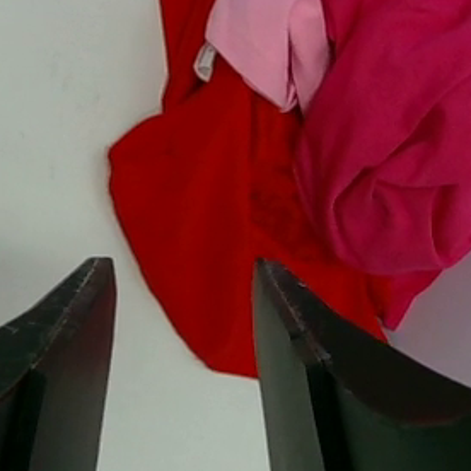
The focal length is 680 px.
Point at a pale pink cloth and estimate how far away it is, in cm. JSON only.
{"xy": [267, 24], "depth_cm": 39.5}
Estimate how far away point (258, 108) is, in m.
0.418
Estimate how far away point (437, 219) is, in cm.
41.7
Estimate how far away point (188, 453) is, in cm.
46.9
